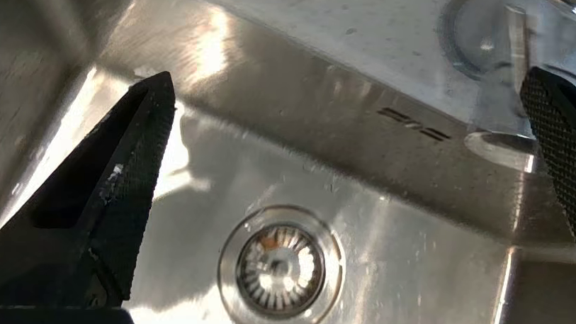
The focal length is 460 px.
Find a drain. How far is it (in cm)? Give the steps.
Position in the image: (280, 263)
Edges: (219, 271), (341, 271)
Size in pixels = 341 - 219 = 122 px
Physical size ≈ 11.6 cm
Distance = focal length × physical size / size in pixels = 460 × 11.6 / 122 = 43.7 cm
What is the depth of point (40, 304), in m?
0.06
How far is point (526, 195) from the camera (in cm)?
35.6
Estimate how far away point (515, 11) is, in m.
0.19
